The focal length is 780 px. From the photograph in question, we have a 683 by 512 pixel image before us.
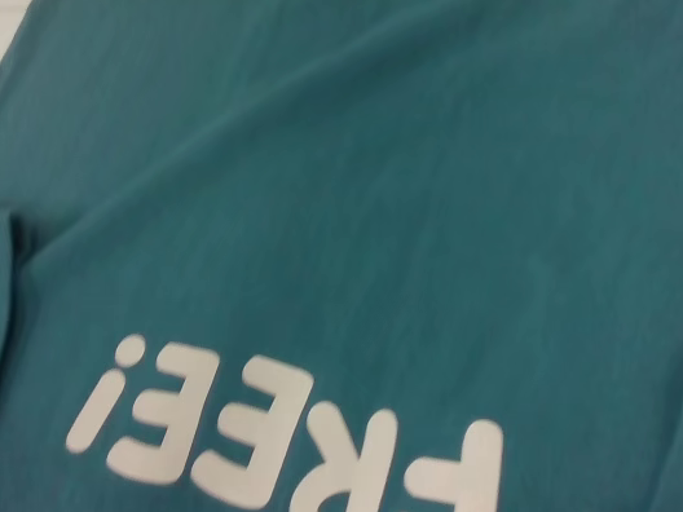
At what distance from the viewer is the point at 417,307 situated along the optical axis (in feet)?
0.96

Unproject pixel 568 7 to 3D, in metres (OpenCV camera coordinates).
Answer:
(0.095, -0.104, 0.331)

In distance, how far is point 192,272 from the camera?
0.34 metres

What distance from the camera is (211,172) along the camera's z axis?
0.36m

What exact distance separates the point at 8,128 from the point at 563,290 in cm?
31.6

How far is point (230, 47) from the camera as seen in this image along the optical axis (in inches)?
15.75

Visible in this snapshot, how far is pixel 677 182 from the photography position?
278 millimetres

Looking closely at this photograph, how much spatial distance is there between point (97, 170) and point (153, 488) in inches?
6.67

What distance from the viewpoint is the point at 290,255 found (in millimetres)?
326

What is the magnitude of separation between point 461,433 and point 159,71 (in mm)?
253

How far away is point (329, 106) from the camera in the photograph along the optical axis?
1.164 feet

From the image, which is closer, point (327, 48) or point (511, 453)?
point (511, 453)

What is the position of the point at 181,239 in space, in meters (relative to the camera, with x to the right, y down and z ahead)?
(-0.072, -0.007, 0.351)

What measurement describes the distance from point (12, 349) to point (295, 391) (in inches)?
5.69

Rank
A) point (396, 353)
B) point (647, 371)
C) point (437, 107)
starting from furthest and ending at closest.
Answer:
point (437, 107) > point (396, 353) > point (647, 371)

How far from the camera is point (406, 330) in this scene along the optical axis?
290 mm

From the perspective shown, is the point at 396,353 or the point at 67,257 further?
the point at 67,257

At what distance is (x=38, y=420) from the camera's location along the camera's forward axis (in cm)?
33.2

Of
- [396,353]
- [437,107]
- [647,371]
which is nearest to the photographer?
[647,371]

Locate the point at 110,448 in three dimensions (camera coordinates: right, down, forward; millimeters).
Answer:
(-92, 76, 313)

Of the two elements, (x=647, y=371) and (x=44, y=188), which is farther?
(x=44, y=188)

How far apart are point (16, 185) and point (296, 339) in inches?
7.69

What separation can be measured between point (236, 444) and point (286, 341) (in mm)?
43
